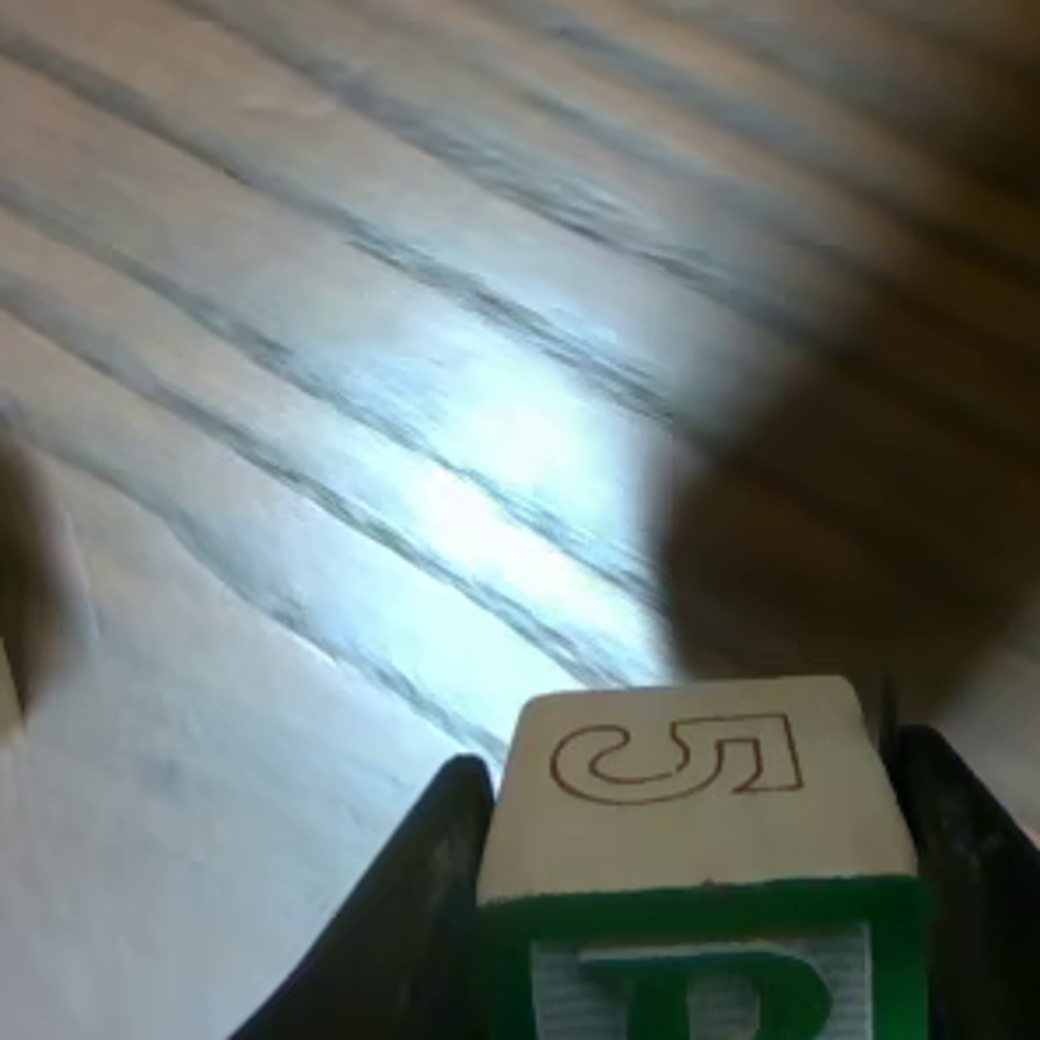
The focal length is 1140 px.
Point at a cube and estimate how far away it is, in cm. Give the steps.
Pixel: (698, 884)
Edges: (484, 866), (915, 866)
Size in the image = 915 - 484 = 431 px
Physical size ≈ 2.8 cm
Depth = focal length · physical size / size in the image = 1140 · 2.8 / 431 = 7.4 cm
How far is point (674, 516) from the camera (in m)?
0.111
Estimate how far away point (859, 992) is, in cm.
7.2
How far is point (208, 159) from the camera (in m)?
0.108
